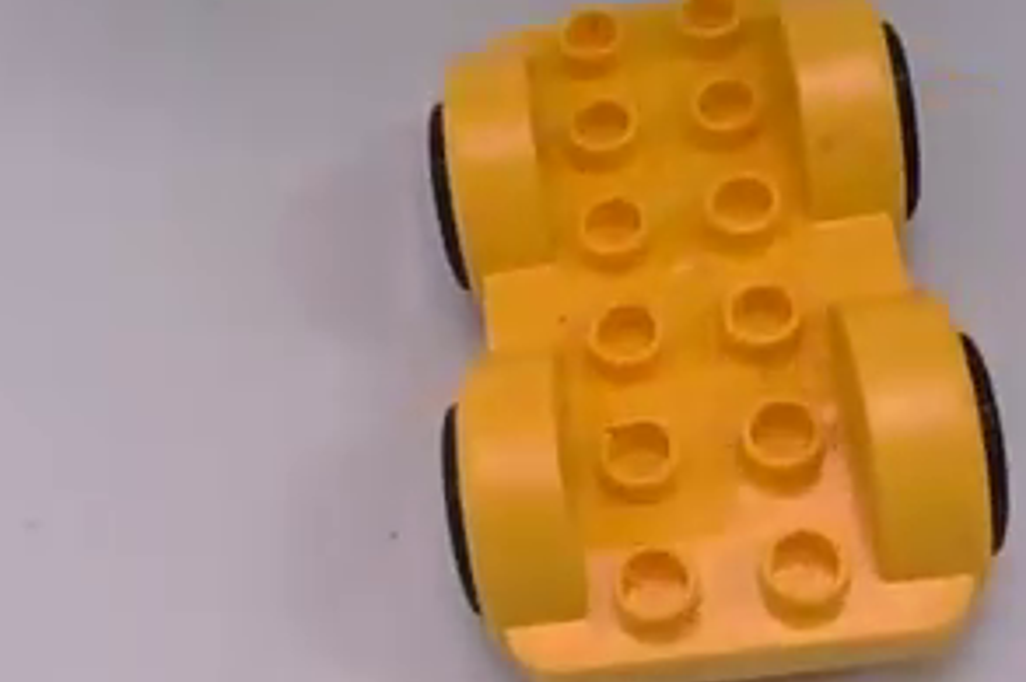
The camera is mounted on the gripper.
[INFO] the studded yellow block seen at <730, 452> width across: 0.050 metres.
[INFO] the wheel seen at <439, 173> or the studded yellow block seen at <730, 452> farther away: The wheel.
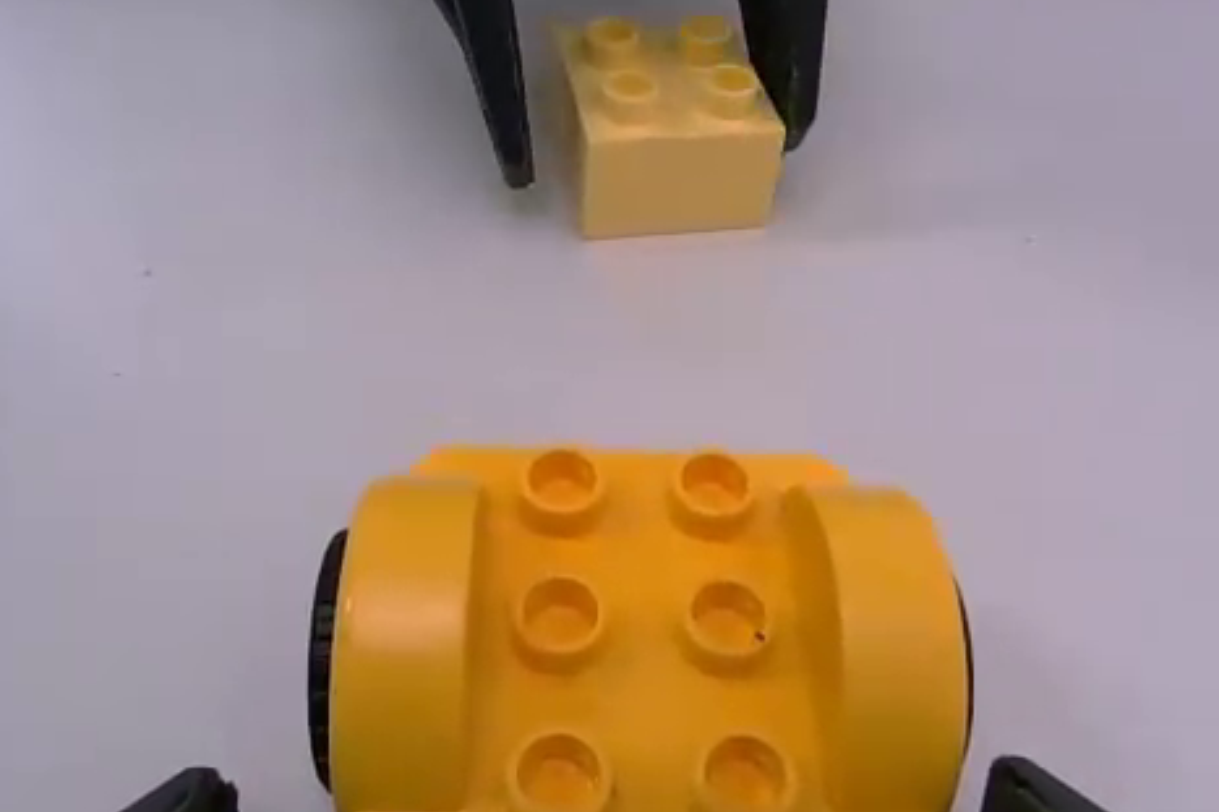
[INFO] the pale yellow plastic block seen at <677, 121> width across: 0.033 metres.
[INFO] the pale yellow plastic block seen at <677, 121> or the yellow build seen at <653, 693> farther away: The pale yellow plastic block.
